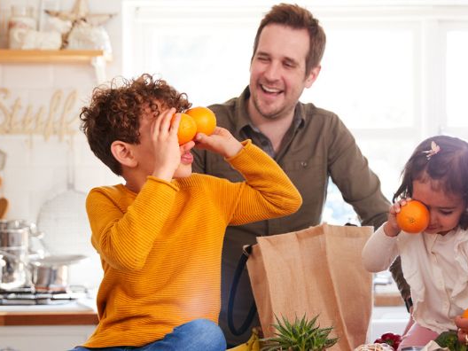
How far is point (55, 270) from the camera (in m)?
3.52
